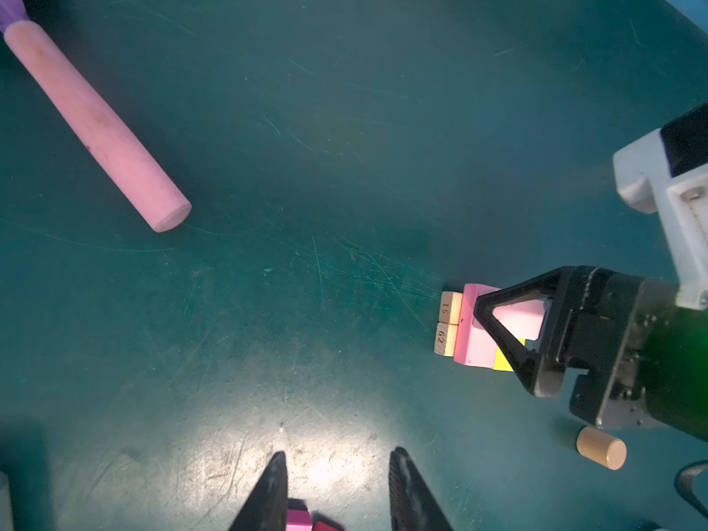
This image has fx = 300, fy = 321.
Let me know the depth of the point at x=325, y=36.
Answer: around 22.4cm
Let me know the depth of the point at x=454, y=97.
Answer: around 26.5cm
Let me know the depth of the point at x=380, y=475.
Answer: around 23.4cm
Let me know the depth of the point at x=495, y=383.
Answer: around 27.9cm
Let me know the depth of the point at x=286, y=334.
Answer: around 20.9cm
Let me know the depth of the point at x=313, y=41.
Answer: around 22.1cm
